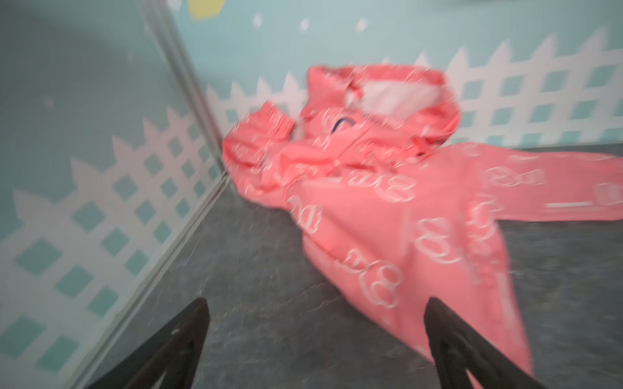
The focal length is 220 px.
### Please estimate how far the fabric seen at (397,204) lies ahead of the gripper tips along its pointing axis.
130 mm

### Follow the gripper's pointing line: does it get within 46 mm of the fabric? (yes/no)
no

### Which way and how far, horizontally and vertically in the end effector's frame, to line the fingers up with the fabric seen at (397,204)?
86 mm to the right, 26 mm down

